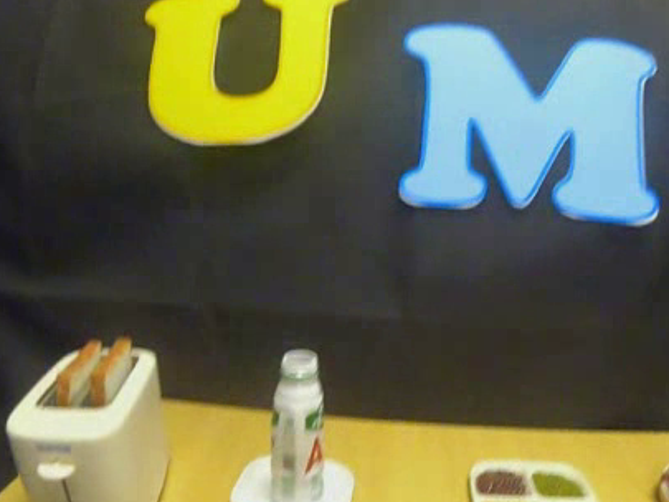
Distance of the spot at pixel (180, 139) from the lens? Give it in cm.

66.2 cm

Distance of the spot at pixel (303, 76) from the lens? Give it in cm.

63.3 cm

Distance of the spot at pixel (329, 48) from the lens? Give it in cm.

62.6 cm

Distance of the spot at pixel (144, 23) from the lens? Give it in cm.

64.0 cm

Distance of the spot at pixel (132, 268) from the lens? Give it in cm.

69.4 cm

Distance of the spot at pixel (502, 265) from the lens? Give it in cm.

64.7 cm

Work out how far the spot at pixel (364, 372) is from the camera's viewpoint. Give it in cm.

68.9 cm

